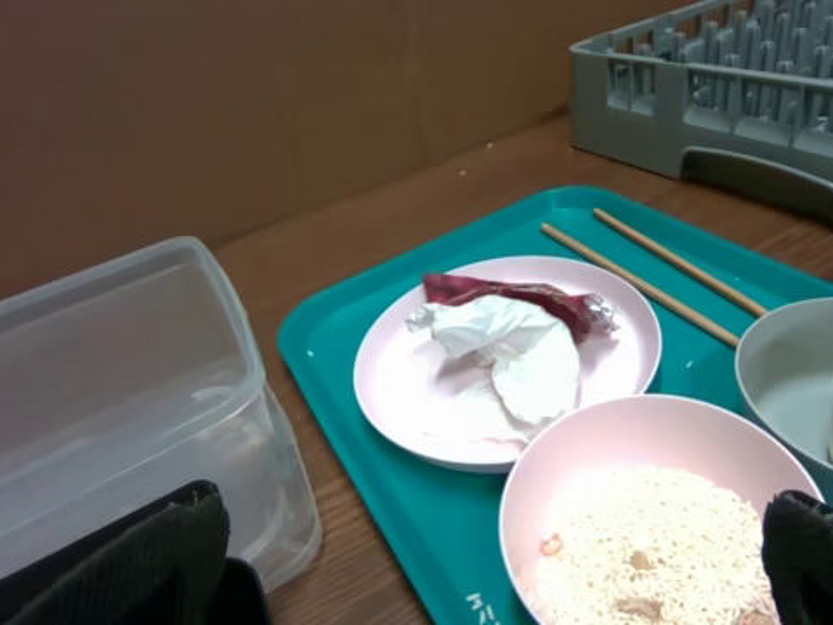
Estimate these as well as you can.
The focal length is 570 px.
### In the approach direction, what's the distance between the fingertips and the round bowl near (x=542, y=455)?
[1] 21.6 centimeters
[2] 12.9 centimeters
2

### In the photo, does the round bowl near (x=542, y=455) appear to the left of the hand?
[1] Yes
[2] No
2

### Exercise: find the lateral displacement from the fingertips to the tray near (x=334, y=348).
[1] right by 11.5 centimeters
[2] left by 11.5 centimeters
2

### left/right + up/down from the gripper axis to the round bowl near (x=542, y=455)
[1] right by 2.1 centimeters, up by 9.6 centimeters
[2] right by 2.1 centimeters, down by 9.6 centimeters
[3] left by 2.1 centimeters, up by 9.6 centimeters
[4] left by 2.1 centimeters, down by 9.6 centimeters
2

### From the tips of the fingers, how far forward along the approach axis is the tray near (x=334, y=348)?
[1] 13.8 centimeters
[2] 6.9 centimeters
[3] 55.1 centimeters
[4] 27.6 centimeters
4

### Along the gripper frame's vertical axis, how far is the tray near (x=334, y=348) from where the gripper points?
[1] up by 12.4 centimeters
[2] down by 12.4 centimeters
2

